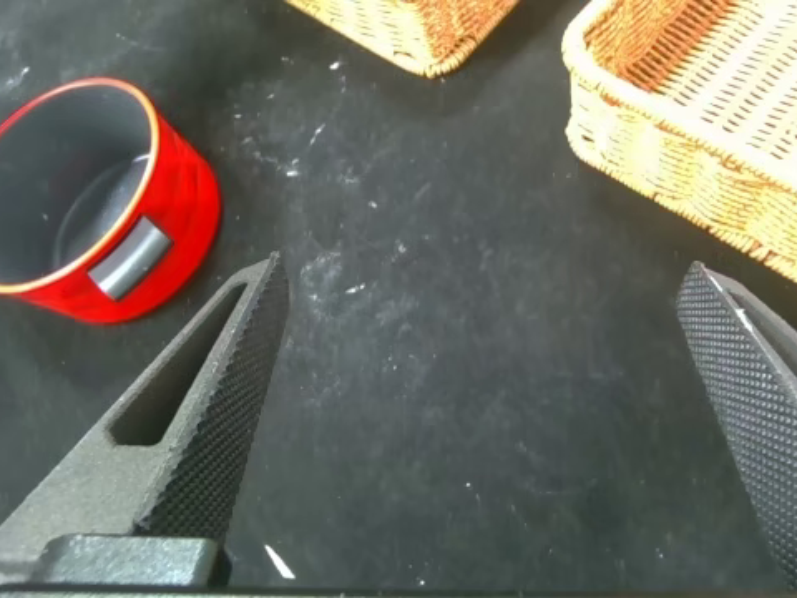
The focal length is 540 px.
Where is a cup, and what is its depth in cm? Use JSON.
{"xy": [87, 206], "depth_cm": 39.8}
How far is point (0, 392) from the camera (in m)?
0.354
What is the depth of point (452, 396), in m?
0.281
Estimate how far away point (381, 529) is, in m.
0.267
